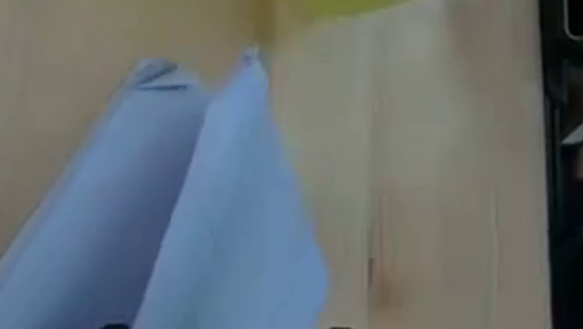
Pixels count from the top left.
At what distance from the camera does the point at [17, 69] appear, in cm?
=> ~11.7 cm
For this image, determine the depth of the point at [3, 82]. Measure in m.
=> ~0.114 m
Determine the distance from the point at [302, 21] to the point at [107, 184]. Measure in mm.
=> ~89 mm
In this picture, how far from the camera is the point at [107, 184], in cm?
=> ~12.2 cm
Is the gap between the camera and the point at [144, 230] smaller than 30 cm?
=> yes
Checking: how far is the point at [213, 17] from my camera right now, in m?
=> ~0.162 m
